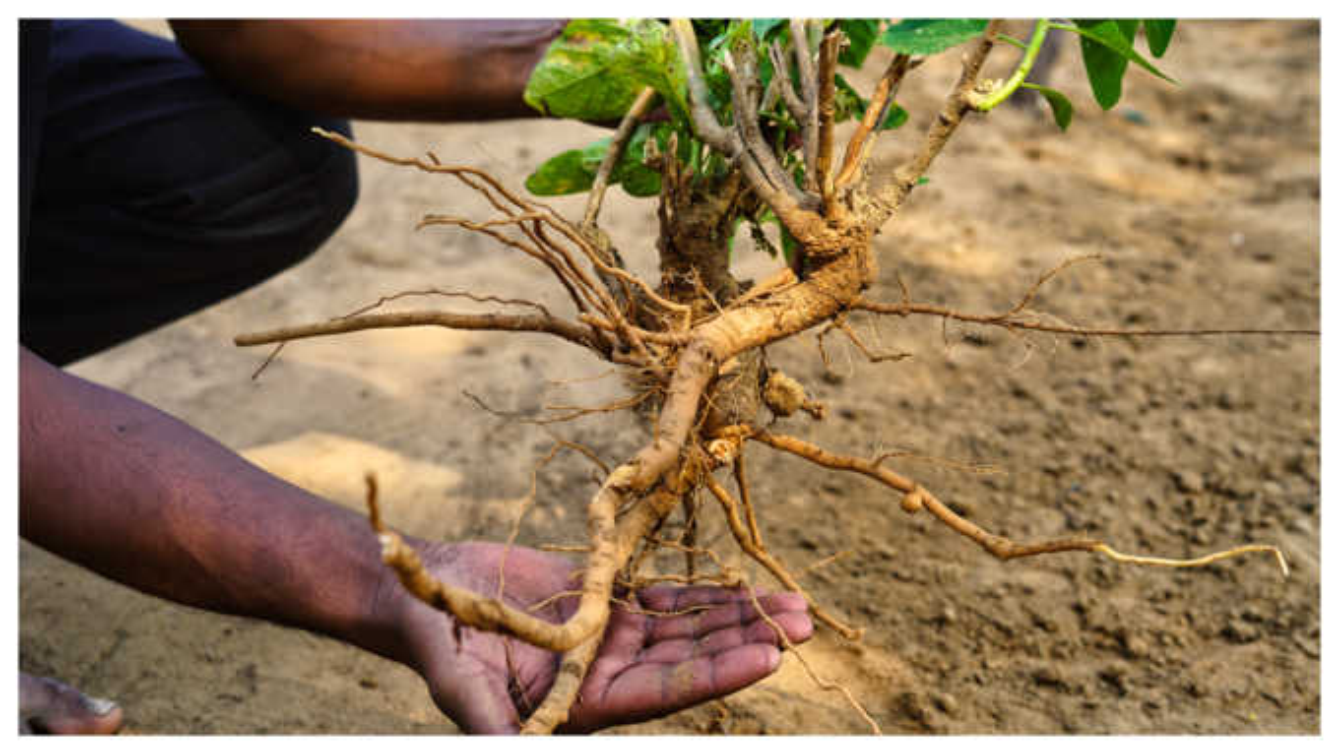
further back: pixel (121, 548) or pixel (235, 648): pixel (235, 648)
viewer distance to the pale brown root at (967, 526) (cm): 48.4
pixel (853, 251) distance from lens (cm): 48.1
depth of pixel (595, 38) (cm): 52.3
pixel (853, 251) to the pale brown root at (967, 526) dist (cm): 13.0
